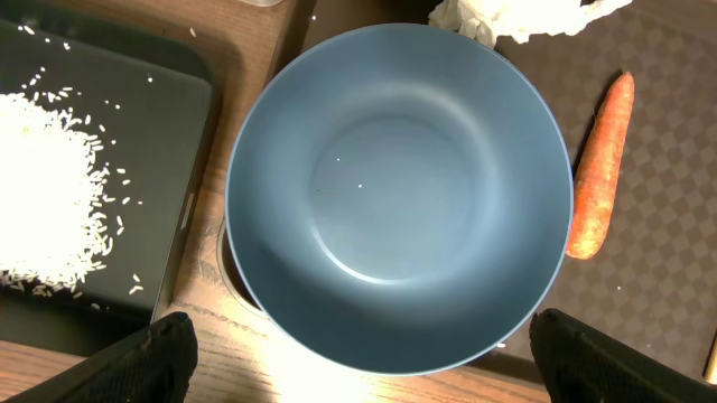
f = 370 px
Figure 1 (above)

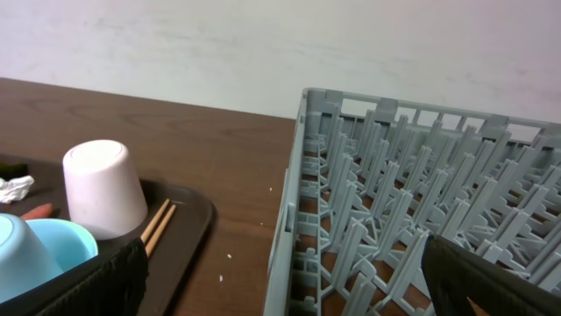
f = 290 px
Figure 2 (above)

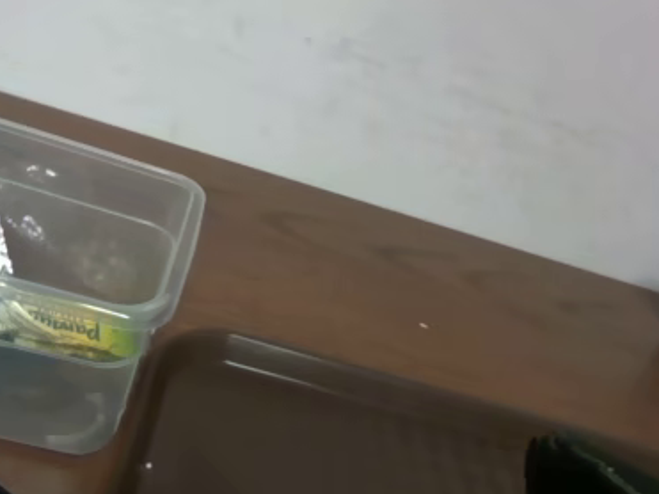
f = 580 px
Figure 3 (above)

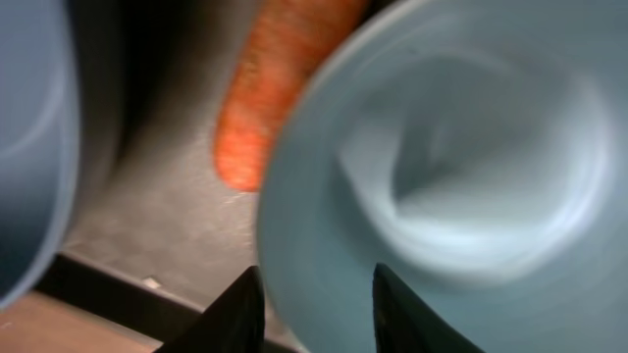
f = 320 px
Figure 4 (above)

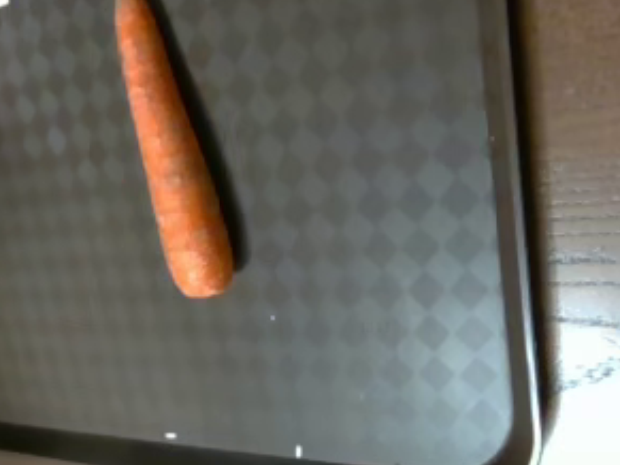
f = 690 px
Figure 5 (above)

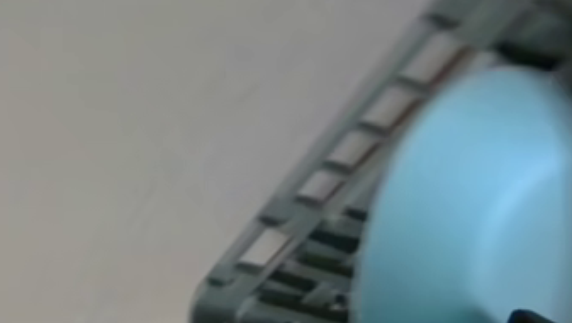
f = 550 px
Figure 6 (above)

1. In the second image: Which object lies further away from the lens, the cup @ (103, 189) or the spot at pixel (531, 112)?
The spot at pixel (531, 112)
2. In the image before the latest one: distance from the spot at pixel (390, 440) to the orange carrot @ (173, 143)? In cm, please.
Roughly 15.8 centimetres
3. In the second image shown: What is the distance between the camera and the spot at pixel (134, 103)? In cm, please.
Roughly 59.8 centimetres
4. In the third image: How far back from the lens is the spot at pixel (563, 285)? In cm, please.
Roughly 64.5 centimetres
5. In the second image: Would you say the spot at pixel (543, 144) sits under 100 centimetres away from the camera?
Yes
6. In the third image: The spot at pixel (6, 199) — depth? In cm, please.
Roughly 31.0 centimetres
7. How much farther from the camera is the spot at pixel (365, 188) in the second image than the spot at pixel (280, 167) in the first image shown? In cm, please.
18.0 centimetres
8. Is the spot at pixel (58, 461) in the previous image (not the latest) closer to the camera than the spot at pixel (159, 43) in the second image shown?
Yes
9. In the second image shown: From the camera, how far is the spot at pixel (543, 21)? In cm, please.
Roughly 48.3 centimetres
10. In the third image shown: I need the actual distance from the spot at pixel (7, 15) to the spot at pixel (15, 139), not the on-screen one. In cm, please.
Roughly 30.2 centimetres
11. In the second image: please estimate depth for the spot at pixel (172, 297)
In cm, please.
Roughly 25.0 centimetres
